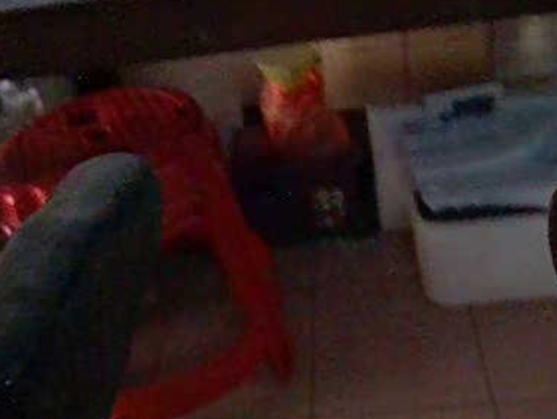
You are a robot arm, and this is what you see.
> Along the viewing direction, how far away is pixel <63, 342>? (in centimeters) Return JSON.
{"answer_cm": 6.7}
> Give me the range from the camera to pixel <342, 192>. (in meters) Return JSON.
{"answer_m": 1.223}
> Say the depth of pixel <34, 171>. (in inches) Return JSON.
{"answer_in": 32.1}
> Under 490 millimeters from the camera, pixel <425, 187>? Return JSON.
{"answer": false}
